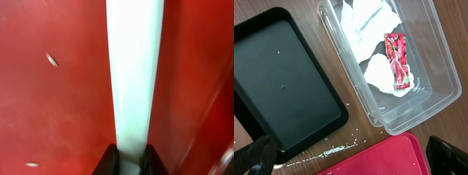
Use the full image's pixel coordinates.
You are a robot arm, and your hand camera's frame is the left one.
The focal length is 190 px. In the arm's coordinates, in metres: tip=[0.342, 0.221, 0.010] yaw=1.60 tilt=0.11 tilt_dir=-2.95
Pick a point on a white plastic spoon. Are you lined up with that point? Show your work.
White plastic spoon: at (133, 68)
Spot straight below the gripper: (130, 153)
Error right in the image ~ 0.000 m
Error up in the image ~ 0.045 m
Image right, in the arm's axes = (cos(yaw), sin(yaw)) = (cos(1.60), sin(1.60)) = (-0.029, 1.000)
Image up, in the arm's axes = (-sin(yaw), cos(yaw)) = (-1.000, -0.029)
Move = error right * image right + error up * image up = 0.000 * (-0.029, 1.000) + 0.045 * (-1.000, -0.029) = (-0.045, -0.001) m
Goal = tip + move = (0.342, 0.221) + (-0.045, -0.001) = (0.297, 0.220) m
Length of the move = sqrt((-0.045)**2 + (-0.001)**2) = 0.045 m
Lined up (within 0.02 m)? 0.045 >= 0.02, so no
